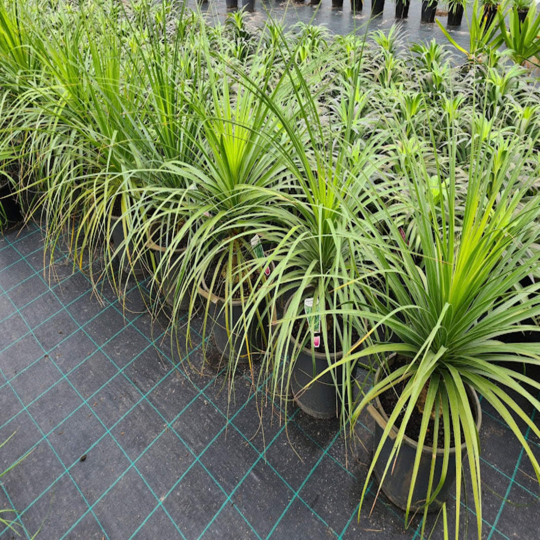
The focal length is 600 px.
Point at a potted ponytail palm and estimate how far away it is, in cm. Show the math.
Pixel: (318, 254)
Opposite edges: (313, 416), (353, 54)
Apparent size = sqrt((353 - 313)^2 + (416 - 54)^2) = 364 px
Actual size: about 87.7 cm
Distance from the camera = focal length * actual size / apparent size = 600 * 87.7 / 364 = 144.6 cm
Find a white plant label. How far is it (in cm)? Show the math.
Pixel: (314, 321)
Opposite edges: (308, 298), (318, 347)
Apparent size = sqrt((318 - 308)^2 + (347 - 298)^2) = 50 px
Actual size: about 12.0 cm
Distance from the camera = focal length * actual size / apparent size = 600 * 12.0 / 50 = 144.0 cm
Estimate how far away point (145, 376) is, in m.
1.826
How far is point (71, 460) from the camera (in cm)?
162.1
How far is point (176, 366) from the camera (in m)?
1.849
